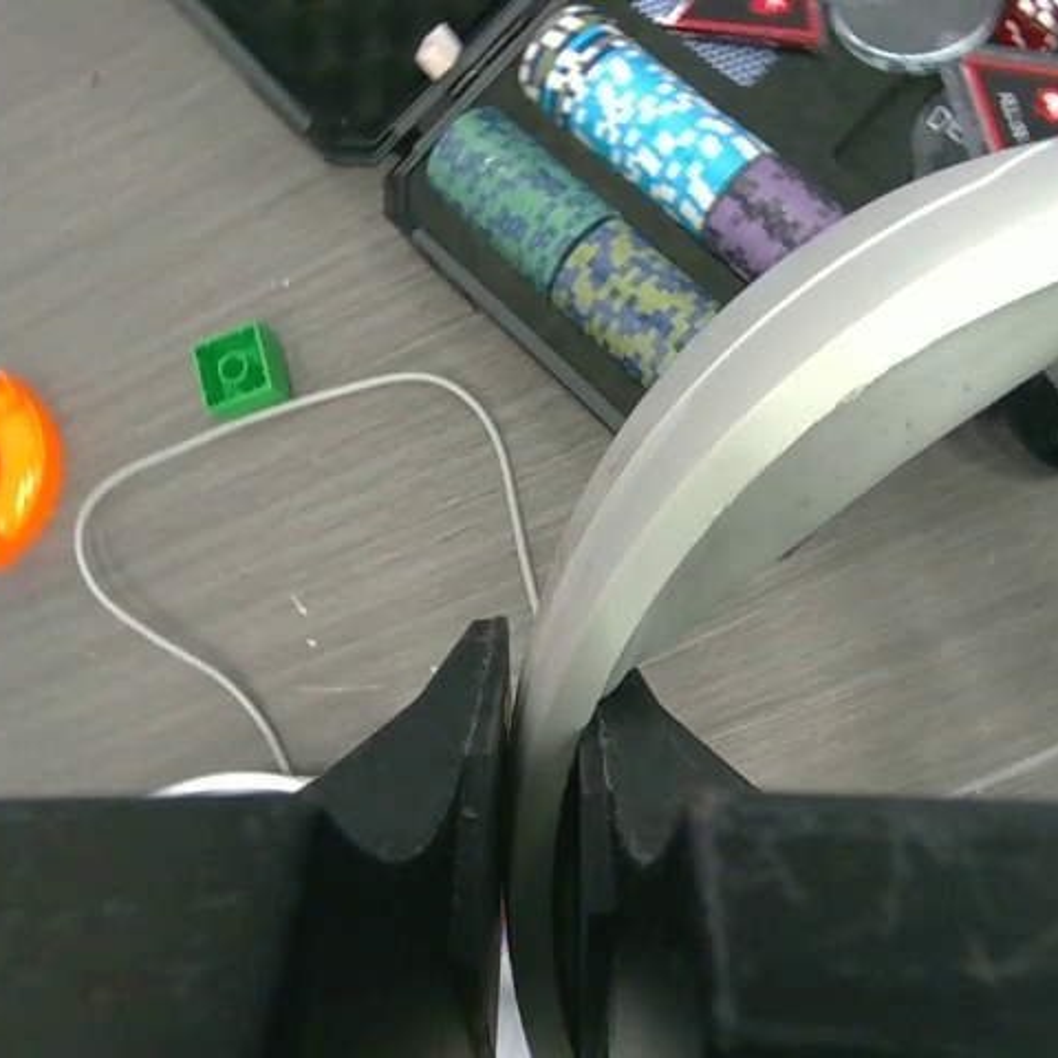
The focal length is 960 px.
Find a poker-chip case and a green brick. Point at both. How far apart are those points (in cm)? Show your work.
Poker-chip case: pixel (322, 54), depth ≈ 35.9 cm
Green brick: pixel (239, 358), depth ≈ 40.4 cm
Gap in the image plane ≈ 11.7 cm
Depth gap = 40.4 - 35.9 = 4.5 cm
Total distance = √(gap in the image plane² + depth gap²) = √(11.7² + 4.5²) = 12.5 cm
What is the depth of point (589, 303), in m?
0.33
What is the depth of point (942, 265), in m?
0.09
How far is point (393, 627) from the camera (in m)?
0.39
